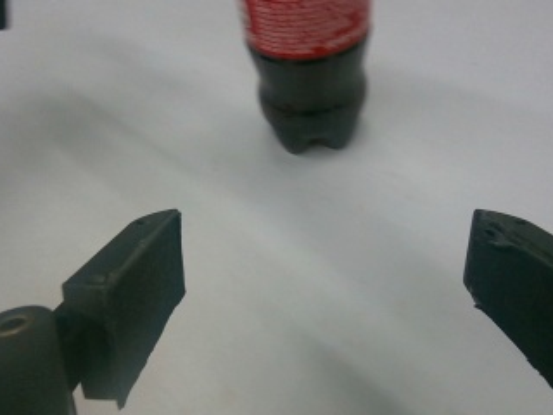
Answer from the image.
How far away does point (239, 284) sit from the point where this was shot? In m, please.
0.177 m

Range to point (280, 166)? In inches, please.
8.6 in

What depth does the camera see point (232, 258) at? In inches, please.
7.3 in

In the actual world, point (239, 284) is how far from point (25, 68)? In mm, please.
297 mm

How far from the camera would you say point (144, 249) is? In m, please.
0.078 m

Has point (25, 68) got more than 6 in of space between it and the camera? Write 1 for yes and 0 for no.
1

